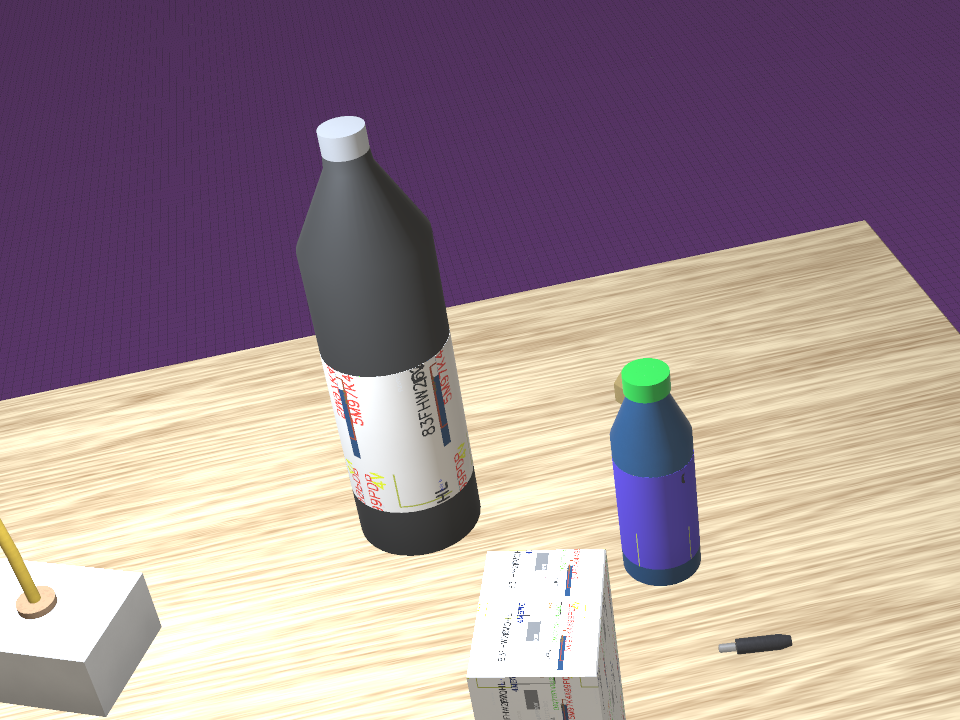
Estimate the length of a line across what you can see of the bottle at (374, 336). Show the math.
Real size ≈ 8.5 cm
Endpoints: (319, 349), (447, 321)
Size in the image = √((447 − 319)² + (349 − 321)²) = 131 px
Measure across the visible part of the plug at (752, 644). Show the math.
Real size ≈ 4.4 cm
Endpoints: (719, 648), (791, 640)
Size in the image = √((791 − 719)² + (648 − 640)²) = 72 px
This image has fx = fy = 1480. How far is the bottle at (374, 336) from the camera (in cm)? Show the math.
Distance = focal length × real size ÷ size in the image = 1480 × 8.5 ÷ 131 = 96.0 cm
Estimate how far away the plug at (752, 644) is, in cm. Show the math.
Distance = focal length × real size ÷ size in the image = 1480 × 4.4 ÷ 72 = 90.4 cm
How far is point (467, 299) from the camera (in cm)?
307.4
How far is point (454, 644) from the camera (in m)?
0.965
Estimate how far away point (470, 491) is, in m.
1.043
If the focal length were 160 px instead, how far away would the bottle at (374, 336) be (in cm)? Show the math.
Distance = focal length × real size ÷ size in the image = 160 × 8.5 ÷ 131 = 10.4 cm
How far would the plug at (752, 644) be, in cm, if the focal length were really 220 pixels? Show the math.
Distance = focal length × real size ÷ size in the image = 220 × 4.4 ÷ 72 = 13.4 cm
